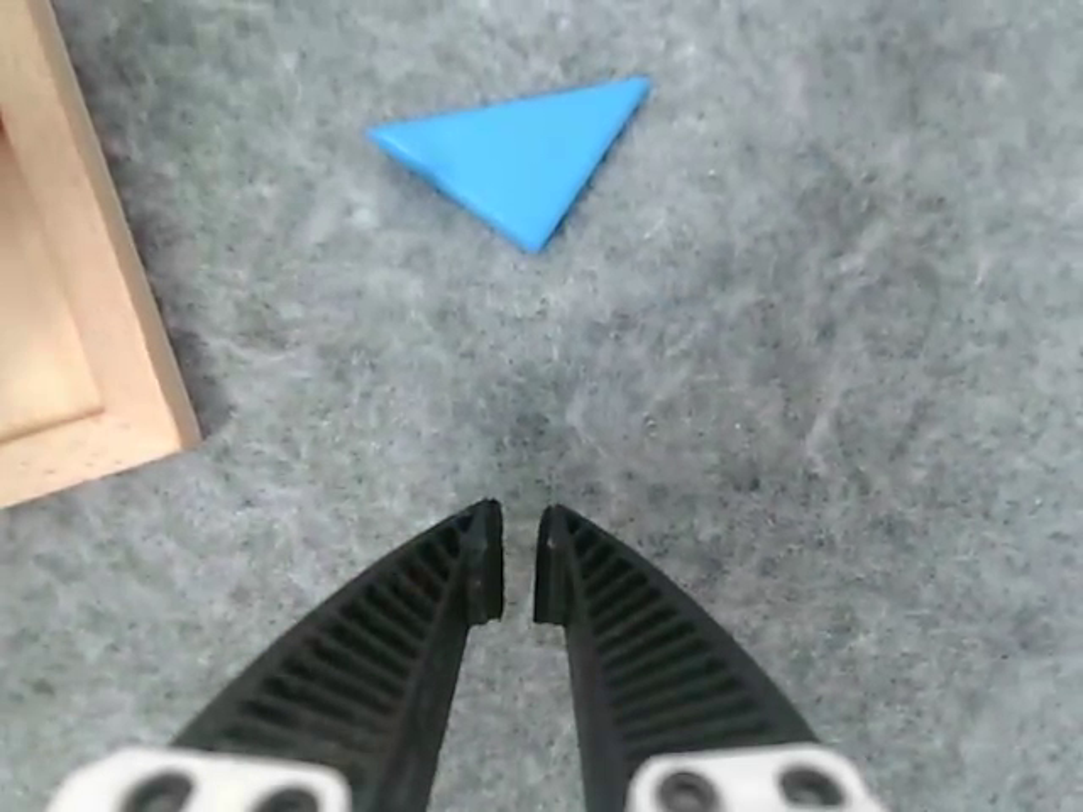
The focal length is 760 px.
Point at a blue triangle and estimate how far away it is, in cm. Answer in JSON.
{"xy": [516, 153], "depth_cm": 13.0}
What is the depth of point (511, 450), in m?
0.139
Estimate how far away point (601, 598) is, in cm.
10.6
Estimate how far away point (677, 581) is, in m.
0.144
